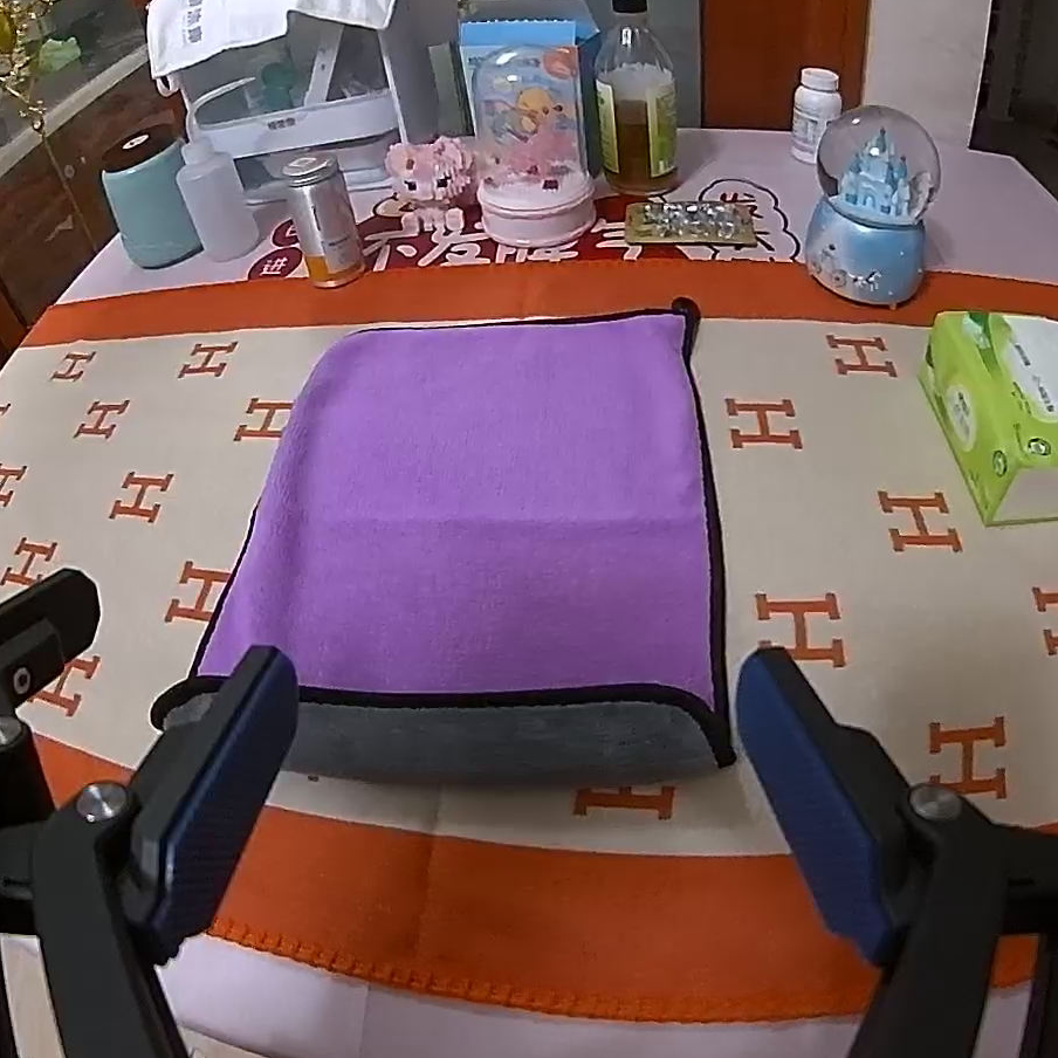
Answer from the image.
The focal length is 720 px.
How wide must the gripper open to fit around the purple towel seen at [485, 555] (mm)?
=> Best guess: 284 mm.
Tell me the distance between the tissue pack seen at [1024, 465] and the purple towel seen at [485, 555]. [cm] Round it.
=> Roughly 32 cm in a straight line.
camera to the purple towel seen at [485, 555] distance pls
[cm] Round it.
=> About 40 cm from the camera.
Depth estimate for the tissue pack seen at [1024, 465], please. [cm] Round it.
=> Its depth is about 33 cm.
